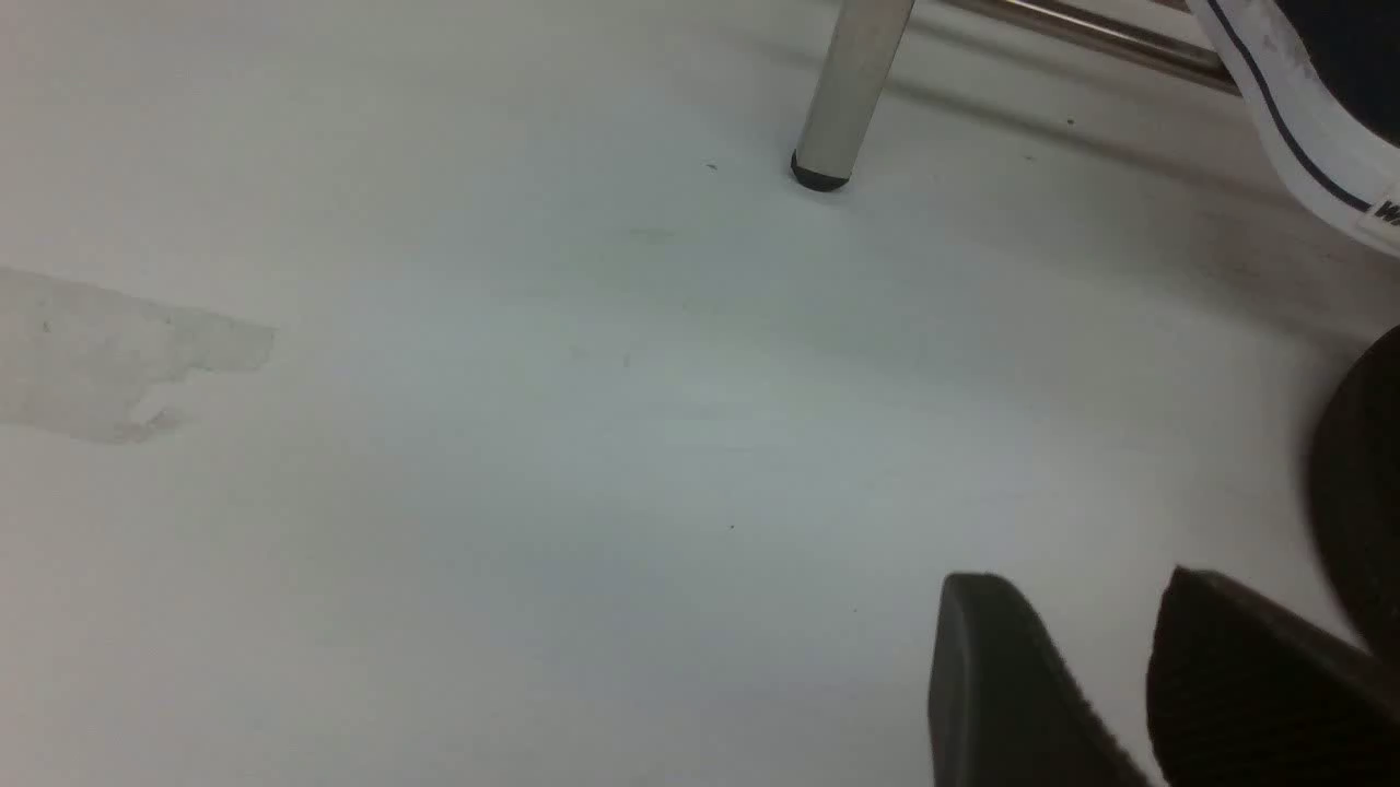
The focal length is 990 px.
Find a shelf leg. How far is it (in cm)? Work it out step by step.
Pixel: (843, 97)
Opposite edges: (817, 80), (877, 100)
Size in pixels = sqrt((877 - 817)^2 + (100 - 80)^2) = 63 px
True size: about 2.1 cm
Distance = focal length * true size / size in pixels = 990 * 2.1 / 63 = 33.0 cm
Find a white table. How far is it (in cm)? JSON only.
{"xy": [491, 436], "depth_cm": 24.2}
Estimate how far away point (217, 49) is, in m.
0.318
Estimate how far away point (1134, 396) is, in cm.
31.1
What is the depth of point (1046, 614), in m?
0.245
